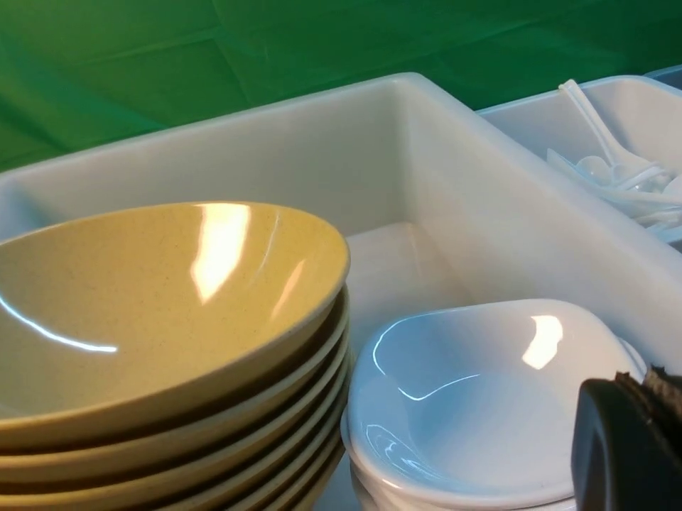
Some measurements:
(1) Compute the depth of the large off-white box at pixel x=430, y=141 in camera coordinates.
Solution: ~56.7 centimeters
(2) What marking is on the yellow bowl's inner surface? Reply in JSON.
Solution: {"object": "yellow bowl", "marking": "fine speckles"}
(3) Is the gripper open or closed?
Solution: It's unclear, because only part of the gripper shows at the right edge.
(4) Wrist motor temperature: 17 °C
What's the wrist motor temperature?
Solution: 17 °C
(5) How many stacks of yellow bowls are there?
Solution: There is one stack of yellow bowls.
